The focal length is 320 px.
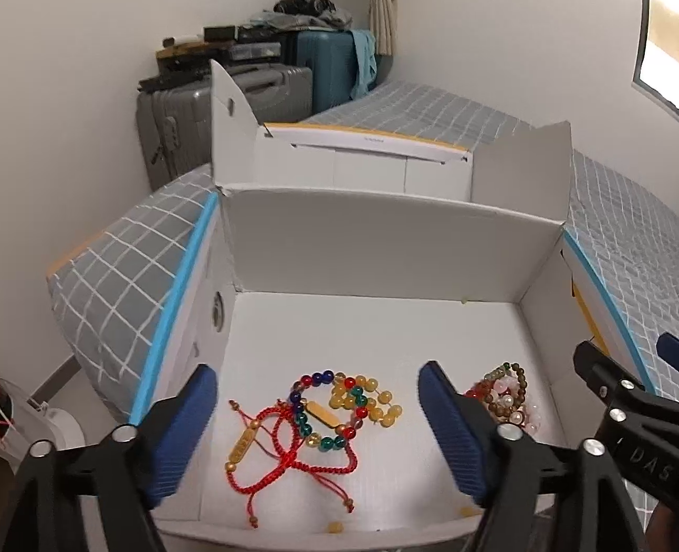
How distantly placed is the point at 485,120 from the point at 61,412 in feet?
5.307

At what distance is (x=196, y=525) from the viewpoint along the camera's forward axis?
5.53 inches

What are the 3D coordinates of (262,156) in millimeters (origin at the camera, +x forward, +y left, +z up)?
(440, 109, 175)

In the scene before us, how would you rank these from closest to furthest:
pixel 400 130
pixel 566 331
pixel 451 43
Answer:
pixel 566 331, pixel 400 130, pixel 451 43

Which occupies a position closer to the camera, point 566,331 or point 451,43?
point 566,331

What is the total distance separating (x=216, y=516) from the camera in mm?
169

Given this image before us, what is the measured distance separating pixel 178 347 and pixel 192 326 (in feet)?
0.083

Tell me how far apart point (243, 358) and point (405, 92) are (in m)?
1.131

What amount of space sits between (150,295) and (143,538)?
0.988ft

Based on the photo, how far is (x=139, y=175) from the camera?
0.729 meters

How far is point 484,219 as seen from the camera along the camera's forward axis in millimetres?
267

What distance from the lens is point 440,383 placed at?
0.095m

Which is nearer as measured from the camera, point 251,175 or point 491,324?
point 491,324

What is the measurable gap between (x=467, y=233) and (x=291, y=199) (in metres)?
0.159

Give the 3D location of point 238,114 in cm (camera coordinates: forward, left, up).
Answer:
(30.1, 10.4, 17.3)

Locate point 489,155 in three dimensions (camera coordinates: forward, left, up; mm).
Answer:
(429, -229, 182)

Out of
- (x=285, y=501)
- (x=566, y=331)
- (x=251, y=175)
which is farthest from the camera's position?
(x=251, y=175)

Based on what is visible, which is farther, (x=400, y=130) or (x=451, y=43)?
(x=451, y=43)

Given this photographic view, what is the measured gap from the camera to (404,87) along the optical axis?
1.071 m

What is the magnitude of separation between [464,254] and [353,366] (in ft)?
0.486

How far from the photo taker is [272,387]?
248 mm

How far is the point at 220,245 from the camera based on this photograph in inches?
9.72

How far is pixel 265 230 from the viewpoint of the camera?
0.868ft
